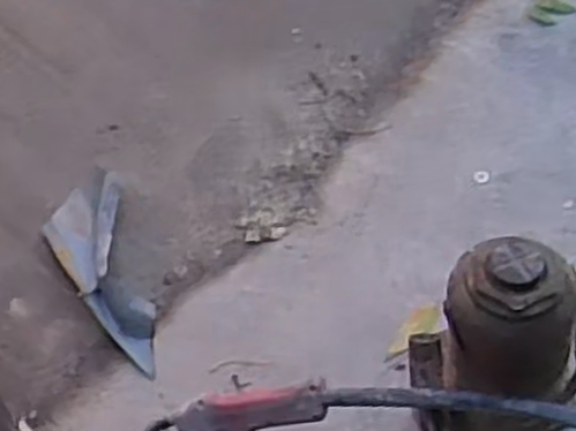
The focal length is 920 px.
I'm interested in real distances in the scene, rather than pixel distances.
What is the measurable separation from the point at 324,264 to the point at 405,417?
205 mm

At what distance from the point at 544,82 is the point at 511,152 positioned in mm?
119

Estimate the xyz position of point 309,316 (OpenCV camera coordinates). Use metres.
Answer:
(0.023, 0.110, 1.015)

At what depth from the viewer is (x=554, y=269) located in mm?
771

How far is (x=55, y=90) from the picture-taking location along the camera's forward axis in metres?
1.173

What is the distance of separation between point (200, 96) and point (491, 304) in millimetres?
562

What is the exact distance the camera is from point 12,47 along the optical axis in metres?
1.202

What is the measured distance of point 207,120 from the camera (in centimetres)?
117.9

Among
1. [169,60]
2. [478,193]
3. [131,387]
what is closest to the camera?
[131,387]

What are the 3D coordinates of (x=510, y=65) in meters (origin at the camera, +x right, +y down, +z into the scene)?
(0.286, -0.195, 1.202)

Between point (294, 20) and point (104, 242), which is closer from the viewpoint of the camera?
point (104, 242)

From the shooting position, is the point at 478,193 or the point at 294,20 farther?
the point at 294,20

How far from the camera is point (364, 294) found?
101.3 centimetres

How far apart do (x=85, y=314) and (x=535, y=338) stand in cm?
50.2

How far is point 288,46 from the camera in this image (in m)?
1.238

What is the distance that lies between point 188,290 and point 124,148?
22.0cm

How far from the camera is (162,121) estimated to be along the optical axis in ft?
3.854

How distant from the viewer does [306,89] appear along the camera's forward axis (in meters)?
1.197

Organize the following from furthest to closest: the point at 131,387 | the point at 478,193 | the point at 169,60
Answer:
1. the point at 169,60
2. the point at 478,193
3. the point at 131,387

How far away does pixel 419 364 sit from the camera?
821 mm

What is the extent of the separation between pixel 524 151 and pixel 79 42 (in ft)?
1.945

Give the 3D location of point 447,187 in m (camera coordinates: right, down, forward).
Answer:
(0.191, -0.035, 1.123)
